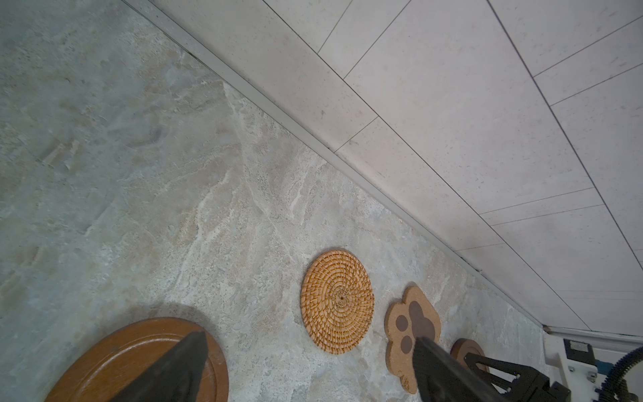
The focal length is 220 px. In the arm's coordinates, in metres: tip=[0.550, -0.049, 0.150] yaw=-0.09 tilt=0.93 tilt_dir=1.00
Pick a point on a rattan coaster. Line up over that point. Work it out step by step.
Rattan coaster: pixel (338, 299)
Going straight down, the gripper lands at: (227, 318)
Gap right in the picture ≈ 0.123 m
Gap up in the picture ≈ 0.014 m
Picture right, in the arm's axes = (cos(yaw), sin(yaw)) = (cos(-0.09), sin(-0.09)) = (0.996, -0.090)
Picture up, in the arm's axes = (-sin(yaw), cos(yaw)) = (0.090, 0.996)
Move = gap right × picture right + gap up × picture up = 0.123 × (0.996, -0.090) + 0.014 × (0.090, 0.996) = (0.124, 0.003) m
Goal = tip + move = (0.550, -0.049) + (0.124, 0.003) = (0.674, -0.046) m
Length of the move = √(0.124² + 0.003²) = 0.124 m
Lined up before the move (within 0.02 m)? 0.124 ≥ 0.02, so no
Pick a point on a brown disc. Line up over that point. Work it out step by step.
Brown disc: pixel (121, 356)
Going straight down, the gripper lands at: (227, 318)
Gap right in the picture ≈ -0.072 m
Gap up in the picture ≈ -0.019 m
Picture right, in the arm's axes = (cos(yaw), sin(yaw)) = (cos(-0.09), sin(-0.09)) = (0.996, -0.090)
Picture up, in the arm's axes = (-sin(yaw), cos(yaw)) = (0.090, 0.996)
Move = gap right × picture right + gap up × picture up = -0.072 × (0.996, -0.090) + (-0.019) × (0.090, 0.996) = (-0.073, -0.012) m
Goal = tip + move = (0.550, -0.049) + (-0.073, -0.012) = (0.477, -0.061) m
Length of the move = √((-0.073)² + (-0.012)²) = 0.074 m
Lined up before the move (within 0.02 m)? 0.074 ≥ 0.02, so no
